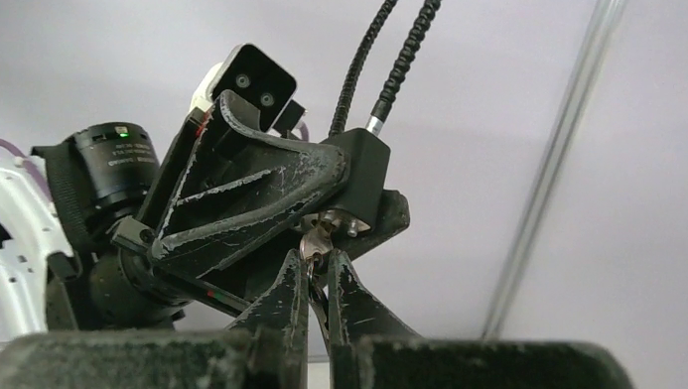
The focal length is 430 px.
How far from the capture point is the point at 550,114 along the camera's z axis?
32.42 inches

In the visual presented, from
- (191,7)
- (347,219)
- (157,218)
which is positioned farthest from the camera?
(191,7)

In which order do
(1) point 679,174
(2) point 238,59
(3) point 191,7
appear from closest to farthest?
(2) point 238,59 < (3) point 191,7 < (1) point 679,174

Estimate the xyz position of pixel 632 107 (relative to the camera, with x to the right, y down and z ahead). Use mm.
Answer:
(473, -142, 725)

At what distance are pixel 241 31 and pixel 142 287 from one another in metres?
0.48

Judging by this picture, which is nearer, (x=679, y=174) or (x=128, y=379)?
(x=128, y=379)

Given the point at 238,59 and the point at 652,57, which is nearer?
the point at 238,59

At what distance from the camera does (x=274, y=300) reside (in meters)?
0.10

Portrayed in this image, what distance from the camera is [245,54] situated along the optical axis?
0.806 feet

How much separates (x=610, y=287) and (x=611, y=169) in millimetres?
201

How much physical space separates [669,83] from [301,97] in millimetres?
564

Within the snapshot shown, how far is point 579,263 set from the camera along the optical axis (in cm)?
79.2

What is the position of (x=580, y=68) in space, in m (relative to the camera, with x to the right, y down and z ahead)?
(0.425, -0.226, 0.796)

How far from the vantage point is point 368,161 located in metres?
0.14

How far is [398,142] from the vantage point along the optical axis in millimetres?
745

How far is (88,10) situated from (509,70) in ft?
2.16

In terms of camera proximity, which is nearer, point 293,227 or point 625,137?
point 293,227

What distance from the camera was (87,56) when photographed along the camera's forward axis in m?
0.56

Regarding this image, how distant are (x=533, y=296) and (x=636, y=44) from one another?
488 millimetres

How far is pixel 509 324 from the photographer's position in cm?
92.9

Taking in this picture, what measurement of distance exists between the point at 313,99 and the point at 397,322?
0.62m

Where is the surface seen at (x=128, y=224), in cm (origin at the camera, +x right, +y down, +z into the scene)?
(-8.4, 1.2, 16.1)

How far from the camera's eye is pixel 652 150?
0.69 m
